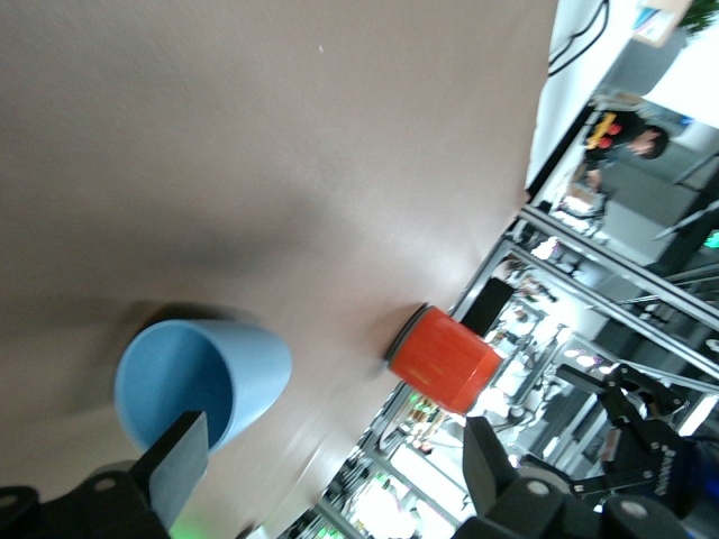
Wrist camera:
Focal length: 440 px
- What's the distance from my viewpoint to the cup at (200, 381)? In centimetres, please. Answer in a sentence.
- Seen from the camera, the cup at (200, 381) lies at a depth of 30.9 centimeters.
- How much distance separates the camera from the spot at (266, 254)? In centimetres, please. Answer in a sentence.
- The camera's distance to the spot at (266, 254) comes out to 31.8 centimeters.
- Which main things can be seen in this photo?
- A light-blue cup, a red-orange cylindrical object with a black end, black gripper parts, a metal frame and a person in the background.
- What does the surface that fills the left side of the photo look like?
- It is a plain, smooth, beige-brown tabletop.
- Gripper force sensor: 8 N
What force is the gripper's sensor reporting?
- 8 N
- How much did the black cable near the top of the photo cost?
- The photo can't show what the cable cost, so I can't tell.
- Depth comparison between the spot at (185, 208) and the spot at (25, 23): which is farther? Answer in a sentence.
- Comparing the spot at (25, 23) and the spot at (185, 208), the more distant object is the spot at (185, 208).
